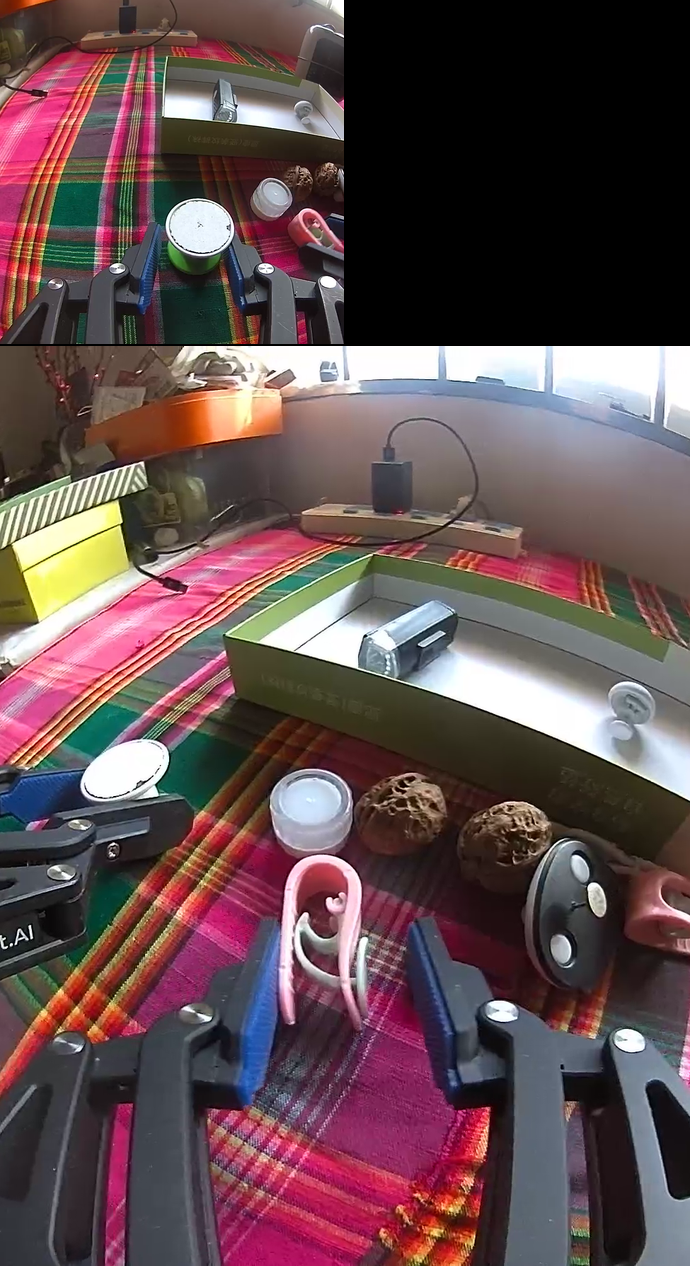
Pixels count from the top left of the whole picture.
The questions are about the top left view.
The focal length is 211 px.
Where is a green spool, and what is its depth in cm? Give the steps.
Position in the image: (199, 237)
Edge pixels: (168, 240), (234, 232)
Apparent size = sqrt((234 - 168)^2 + (240 - 232)^2) = 66 px
True size ≈ 3.2 cm
Distance from the camera = focal length * true size / apparent size = 211 * 3.2 / 66 = 10.2 cm
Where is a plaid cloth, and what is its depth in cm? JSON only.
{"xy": [48, 188], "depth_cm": 13.5}
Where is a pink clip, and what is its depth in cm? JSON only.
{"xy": [311, 228], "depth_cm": 12.7}
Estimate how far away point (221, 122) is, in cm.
14.9
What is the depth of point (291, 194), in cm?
14.5
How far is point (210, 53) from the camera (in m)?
0.38
